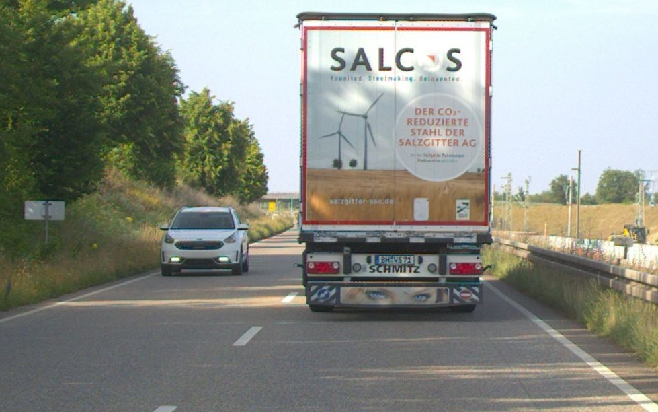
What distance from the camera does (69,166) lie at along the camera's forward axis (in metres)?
67.9

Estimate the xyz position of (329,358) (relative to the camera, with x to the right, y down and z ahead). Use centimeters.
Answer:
(0, 154, 2349)

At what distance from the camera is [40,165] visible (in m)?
63.1

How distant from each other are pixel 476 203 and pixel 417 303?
149 cm

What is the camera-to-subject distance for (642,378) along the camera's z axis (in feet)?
68.2

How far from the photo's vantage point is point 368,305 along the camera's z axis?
97.3 ft

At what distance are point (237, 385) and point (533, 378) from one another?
2.92 meters

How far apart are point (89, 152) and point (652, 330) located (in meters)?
46.2

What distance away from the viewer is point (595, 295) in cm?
3225

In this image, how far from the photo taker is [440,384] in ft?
65.4

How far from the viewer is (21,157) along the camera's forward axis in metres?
57.4

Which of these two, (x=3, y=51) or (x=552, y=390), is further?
(x=3, y=51)

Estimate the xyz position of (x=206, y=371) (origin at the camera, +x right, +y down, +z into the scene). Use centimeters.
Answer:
(-113, 153, 2141)

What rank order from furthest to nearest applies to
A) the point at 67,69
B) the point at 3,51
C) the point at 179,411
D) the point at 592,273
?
1. the point at 67,69
2. the point at 3,51
3. the point at 592,273
4. the point at 179,411

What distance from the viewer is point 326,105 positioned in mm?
29680

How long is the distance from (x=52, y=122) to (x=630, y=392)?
1937 inches

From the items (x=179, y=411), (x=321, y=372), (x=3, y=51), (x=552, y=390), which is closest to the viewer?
(x=179, y=411)

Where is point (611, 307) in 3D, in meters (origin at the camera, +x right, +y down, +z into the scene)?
(3.67, 1.31, 29.87)

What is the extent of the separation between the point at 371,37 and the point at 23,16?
30165 mm

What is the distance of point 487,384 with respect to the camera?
65.5 ft

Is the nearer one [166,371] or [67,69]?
[166,371]

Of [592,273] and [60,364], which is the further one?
[592,273]

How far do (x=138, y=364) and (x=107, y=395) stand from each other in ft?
12.0
